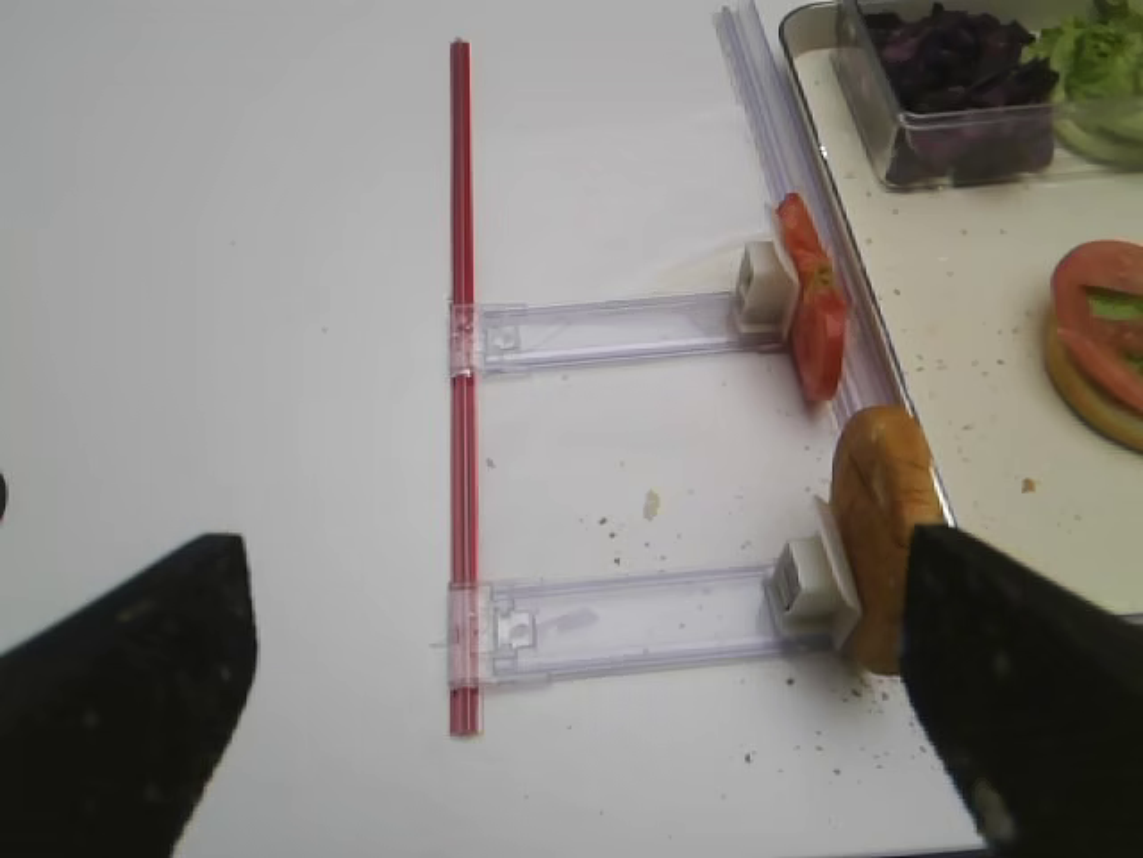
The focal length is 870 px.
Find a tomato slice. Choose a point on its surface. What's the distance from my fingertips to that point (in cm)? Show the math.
Where the fingertips would meet: pixel (581, 589), depth ≈ 12.1 cm
Tomato slice: pixel (818, 317), depth ≈ 35.0 cm
Ahead = object depth − fingertip depth = 35.0 − 12.1 = 22.9 cm
Right of the fingertips ≈ 9.7 cm
Down from the fingertips ≈ -5.6 cm
Total distance = √(ahead² + right² + down²) = √(22.9² + 9.7² + (-5.6)²) = 25.5 cm
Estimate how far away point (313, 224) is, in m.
0.454
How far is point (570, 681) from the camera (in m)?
0.321
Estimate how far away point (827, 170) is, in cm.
45.3
